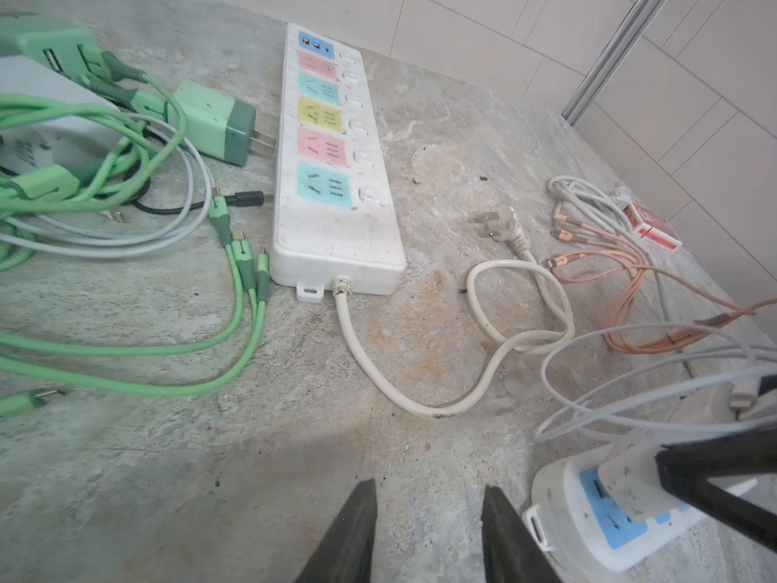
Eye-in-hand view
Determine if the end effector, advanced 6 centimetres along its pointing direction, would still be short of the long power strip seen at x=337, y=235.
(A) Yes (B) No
A
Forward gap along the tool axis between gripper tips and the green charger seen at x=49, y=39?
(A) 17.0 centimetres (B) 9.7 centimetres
A
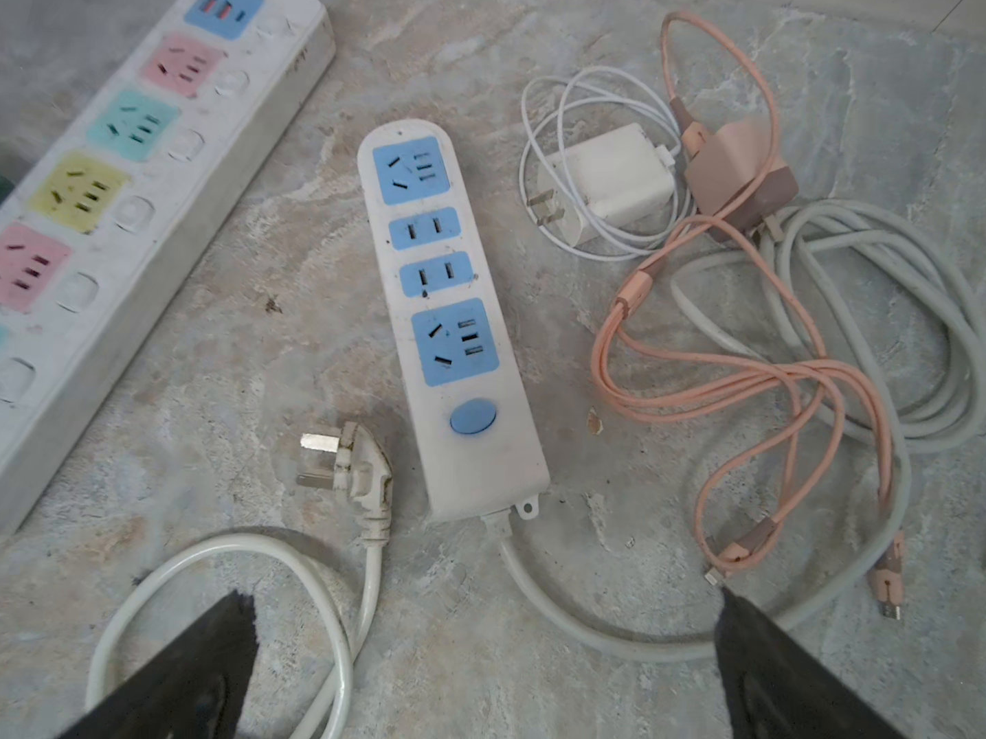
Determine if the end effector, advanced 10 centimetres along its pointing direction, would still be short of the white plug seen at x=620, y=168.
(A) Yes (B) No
A
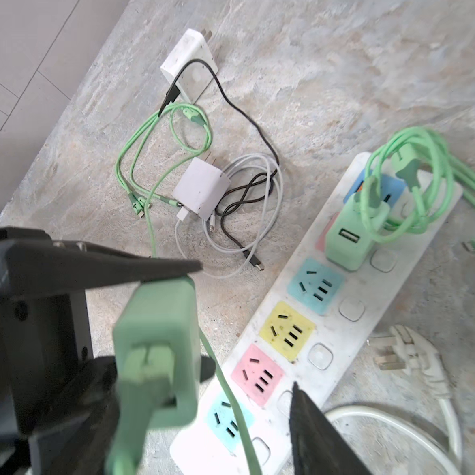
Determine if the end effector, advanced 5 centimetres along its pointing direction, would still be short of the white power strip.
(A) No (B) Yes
B
